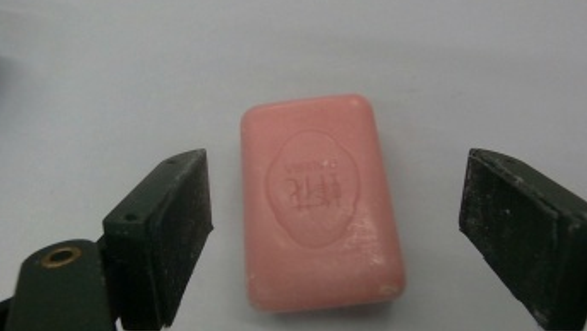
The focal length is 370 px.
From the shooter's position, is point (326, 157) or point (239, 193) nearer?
point (326, 157)

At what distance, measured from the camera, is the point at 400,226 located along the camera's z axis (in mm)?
147

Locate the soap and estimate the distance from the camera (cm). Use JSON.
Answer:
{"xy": [318, 200], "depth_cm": 12.7}

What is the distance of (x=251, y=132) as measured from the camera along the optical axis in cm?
14.0

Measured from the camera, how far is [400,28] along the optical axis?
180 millimetres

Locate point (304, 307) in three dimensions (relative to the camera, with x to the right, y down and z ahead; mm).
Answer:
(4, 46, 121)

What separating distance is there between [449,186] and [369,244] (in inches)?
2.04

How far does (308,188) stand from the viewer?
0.13 m

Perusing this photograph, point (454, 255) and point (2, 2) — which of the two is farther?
point (2, 2)

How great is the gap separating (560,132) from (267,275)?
0.439 feet

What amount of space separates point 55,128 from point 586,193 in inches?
9.41

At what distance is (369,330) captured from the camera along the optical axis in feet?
0.44

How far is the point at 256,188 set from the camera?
0.433 ft

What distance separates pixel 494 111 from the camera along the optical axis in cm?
15.8

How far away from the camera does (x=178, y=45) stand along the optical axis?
19.6cm

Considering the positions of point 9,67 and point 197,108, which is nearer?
point 197,108

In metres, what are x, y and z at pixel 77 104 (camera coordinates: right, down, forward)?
(-0.109, -0.031, 0.190)

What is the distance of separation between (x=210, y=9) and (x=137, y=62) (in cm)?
4.9
